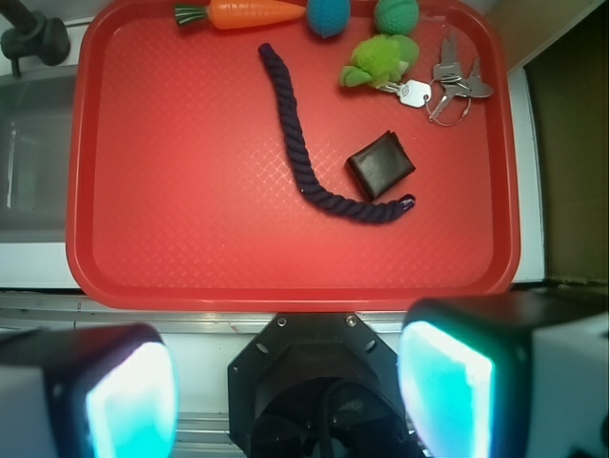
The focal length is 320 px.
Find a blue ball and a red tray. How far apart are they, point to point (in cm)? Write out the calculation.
Blue ball: pixel (326, 15), depth ~ 27.2 cm
Red tray: pixel (192, 248), depth ~ 28.7 cm
Offset across the image ~ 24.2 cm
Depth offset = 28.7 - 27.2 = 1.5 cm
Total distance = sqrt(offset across the image**2 + depth offset**2) = sqrt(24.2**2 + 1.5**2) = 24.2 cm
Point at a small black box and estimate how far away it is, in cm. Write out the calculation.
Location: (380, 165)
Edges: (358, 181), (404, 150)
Apparent span = sqrt((404 - 358)**2 + (181 - 150)**2) = 55 px
True span ~ 4.9 cm
Depth = focal length * true span / apparent span = 320 * 4.9 / 55 = 28.5 cm
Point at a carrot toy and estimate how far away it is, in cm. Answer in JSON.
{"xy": [243, 14], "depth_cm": 28.3}
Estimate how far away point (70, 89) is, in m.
0.30
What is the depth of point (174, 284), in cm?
28.4
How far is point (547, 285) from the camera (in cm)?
29.4
